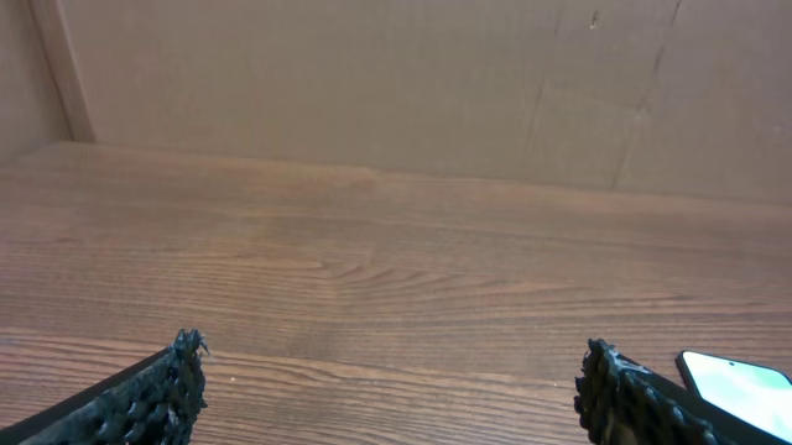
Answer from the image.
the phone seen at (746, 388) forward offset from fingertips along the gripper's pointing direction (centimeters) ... 14.1
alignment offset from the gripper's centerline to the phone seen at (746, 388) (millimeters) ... 260 right, then 168 down
